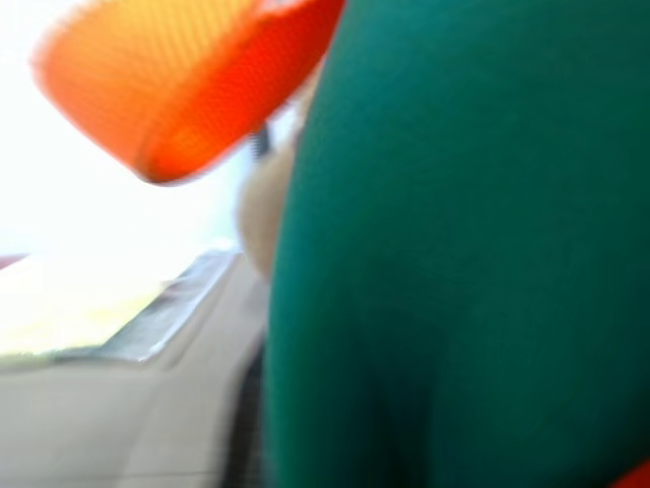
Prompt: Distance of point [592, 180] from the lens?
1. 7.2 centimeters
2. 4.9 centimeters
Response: 2.

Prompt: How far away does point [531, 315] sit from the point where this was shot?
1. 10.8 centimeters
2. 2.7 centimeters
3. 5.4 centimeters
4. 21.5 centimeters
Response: 3.

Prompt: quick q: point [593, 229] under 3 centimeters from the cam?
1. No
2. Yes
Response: 1.

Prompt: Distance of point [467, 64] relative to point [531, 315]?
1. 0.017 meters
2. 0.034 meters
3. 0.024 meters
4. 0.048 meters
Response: 2.

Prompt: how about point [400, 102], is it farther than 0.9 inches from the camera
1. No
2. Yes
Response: 2.

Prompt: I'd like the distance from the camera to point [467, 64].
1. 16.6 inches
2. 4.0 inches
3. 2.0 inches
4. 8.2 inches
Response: 3.

